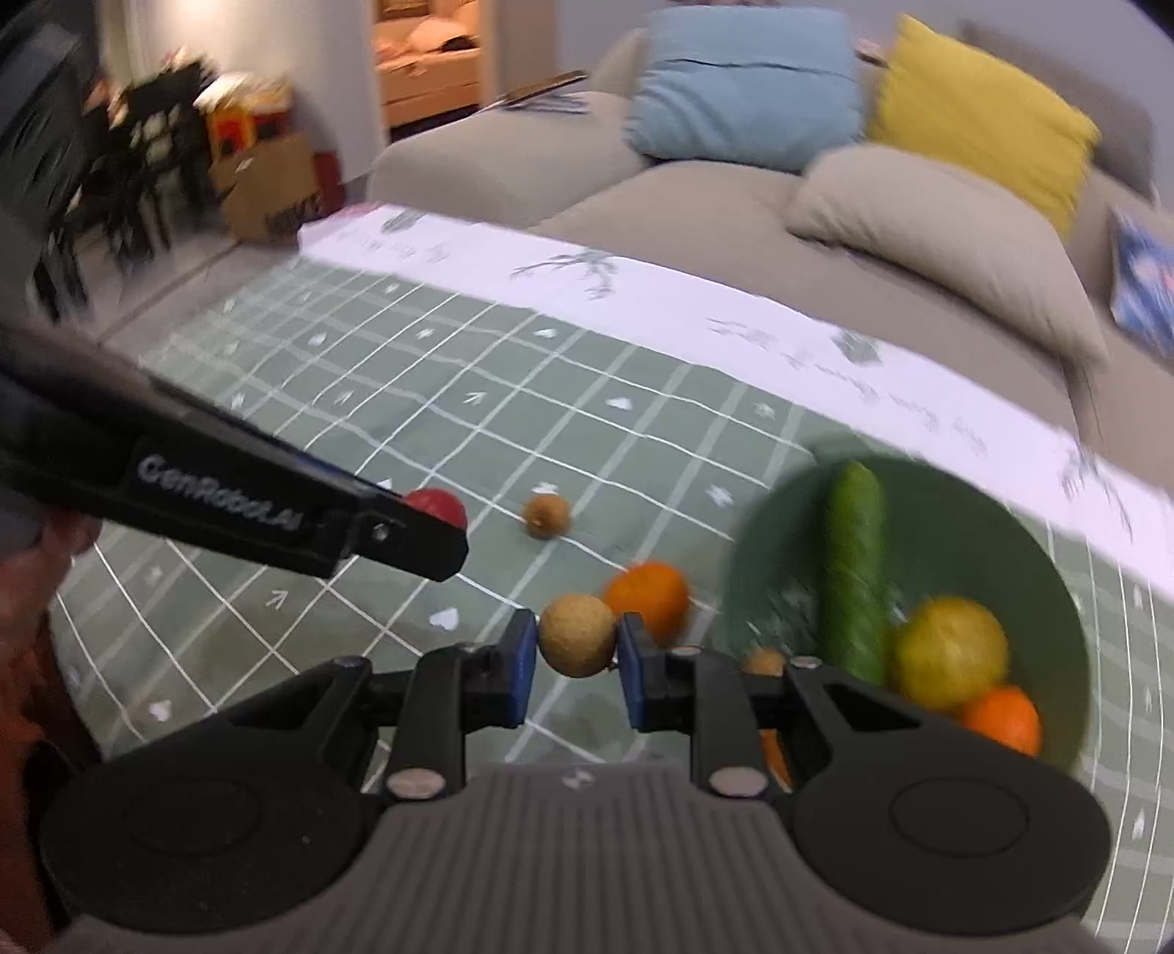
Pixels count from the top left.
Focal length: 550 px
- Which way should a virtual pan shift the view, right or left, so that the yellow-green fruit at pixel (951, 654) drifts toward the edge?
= left
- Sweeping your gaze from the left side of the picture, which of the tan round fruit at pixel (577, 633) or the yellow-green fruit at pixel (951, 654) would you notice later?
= the yellow-green fruit
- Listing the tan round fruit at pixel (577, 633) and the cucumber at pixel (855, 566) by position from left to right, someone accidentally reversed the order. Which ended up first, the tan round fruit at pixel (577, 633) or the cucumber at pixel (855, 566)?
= the cucumber
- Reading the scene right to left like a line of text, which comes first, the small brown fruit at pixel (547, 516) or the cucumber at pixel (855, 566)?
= the cucumber
